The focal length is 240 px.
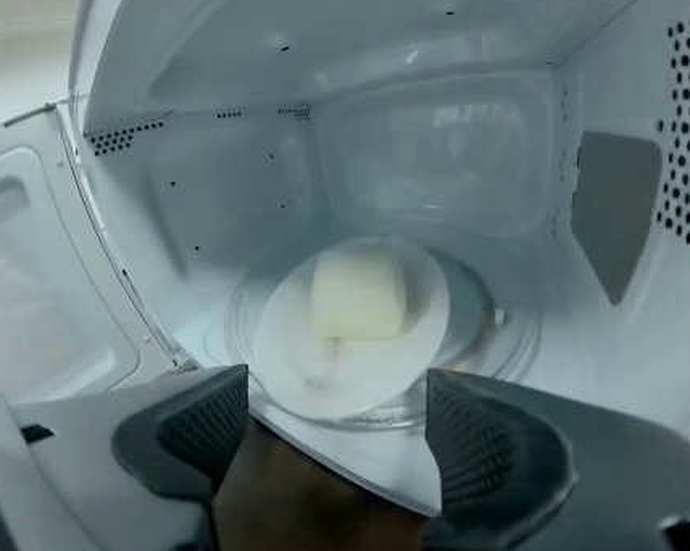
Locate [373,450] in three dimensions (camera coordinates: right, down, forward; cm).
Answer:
(1.3, 8.2, 10.2)

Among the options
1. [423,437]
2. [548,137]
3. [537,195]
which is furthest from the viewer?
[537,195]

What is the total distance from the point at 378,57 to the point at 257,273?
0.245 metres

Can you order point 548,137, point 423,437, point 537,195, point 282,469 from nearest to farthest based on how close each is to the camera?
point 423,437
point 282,469
point 548,137
point 537,195

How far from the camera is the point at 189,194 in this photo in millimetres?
187

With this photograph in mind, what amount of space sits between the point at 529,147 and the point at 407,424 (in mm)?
264

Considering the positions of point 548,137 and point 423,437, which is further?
point 548,137

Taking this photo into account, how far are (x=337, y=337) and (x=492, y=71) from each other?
267 mm

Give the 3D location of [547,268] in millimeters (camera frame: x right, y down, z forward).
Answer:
(178, -3, 180)

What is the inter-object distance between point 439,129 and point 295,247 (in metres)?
0.217

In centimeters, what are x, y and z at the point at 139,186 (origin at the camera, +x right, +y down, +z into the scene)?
(-15.6, -6.5, 14.4)

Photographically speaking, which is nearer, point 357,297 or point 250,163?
point 357,297

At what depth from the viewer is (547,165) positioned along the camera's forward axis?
0.184 m

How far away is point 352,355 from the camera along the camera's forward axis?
0.457 feet

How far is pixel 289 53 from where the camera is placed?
0.142 metres

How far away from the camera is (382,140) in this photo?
0.270 m

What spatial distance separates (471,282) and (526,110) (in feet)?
0.582

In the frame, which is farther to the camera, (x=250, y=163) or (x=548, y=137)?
(x=250, y=163)

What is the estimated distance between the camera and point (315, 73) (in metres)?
0.189

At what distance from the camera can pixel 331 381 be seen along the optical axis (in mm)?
128

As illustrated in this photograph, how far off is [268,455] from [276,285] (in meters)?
0.143

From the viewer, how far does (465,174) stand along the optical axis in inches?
9.70

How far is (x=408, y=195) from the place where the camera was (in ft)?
0.971
